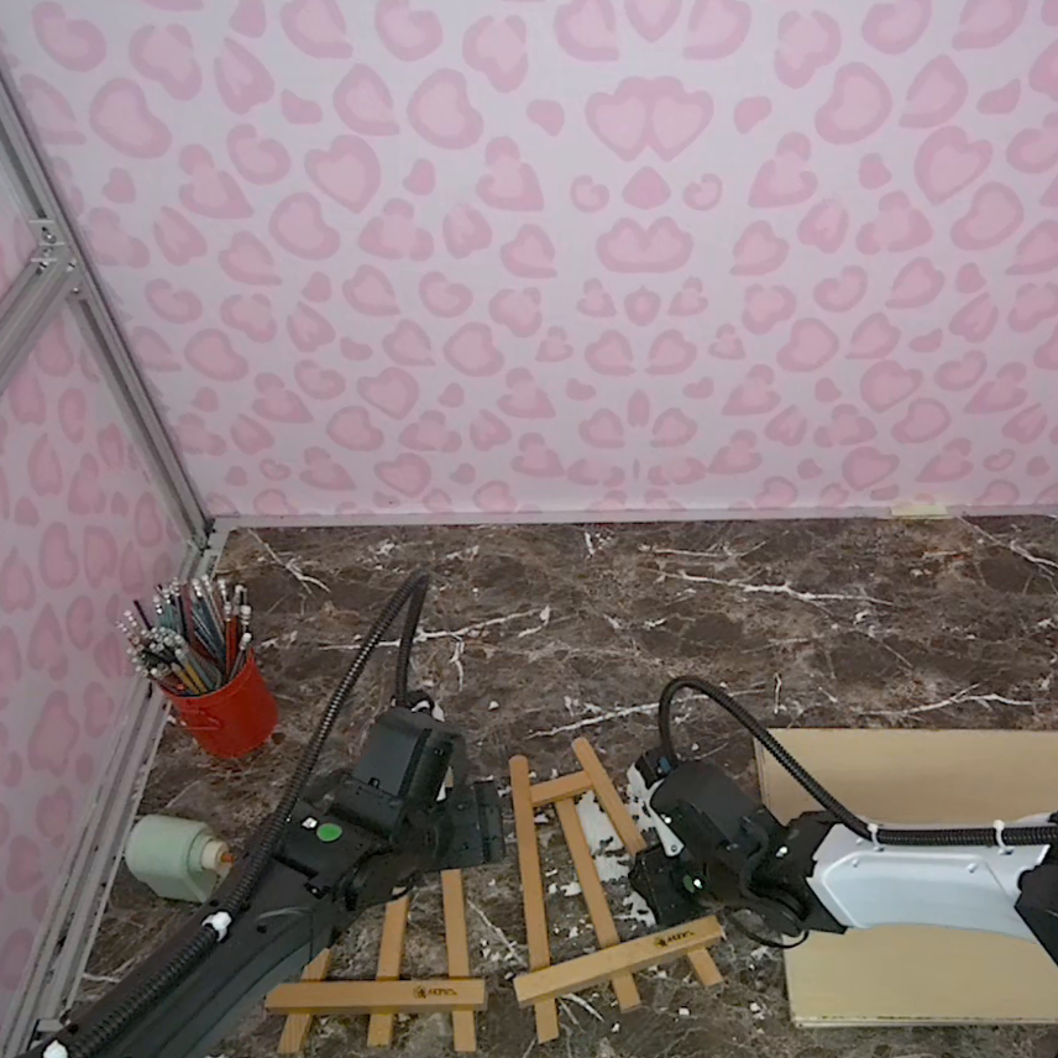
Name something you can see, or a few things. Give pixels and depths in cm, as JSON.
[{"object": "red metal bucket", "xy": [232, 721], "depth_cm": 96.1}, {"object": "white glue bottle", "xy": [163, 853], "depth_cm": 83.8}, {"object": "coloured pencils bundle", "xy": [193, 635], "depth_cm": 97.3}]
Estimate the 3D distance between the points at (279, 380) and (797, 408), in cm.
63.2
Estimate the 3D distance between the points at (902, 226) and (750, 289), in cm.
16.7
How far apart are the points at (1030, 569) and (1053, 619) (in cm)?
8.2
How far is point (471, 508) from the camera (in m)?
1.269
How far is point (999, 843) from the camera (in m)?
0.527
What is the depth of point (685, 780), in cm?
74.1
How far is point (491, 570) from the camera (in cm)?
118.6
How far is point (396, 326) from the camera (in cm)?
105.7
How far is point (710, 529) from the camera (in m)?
1.222
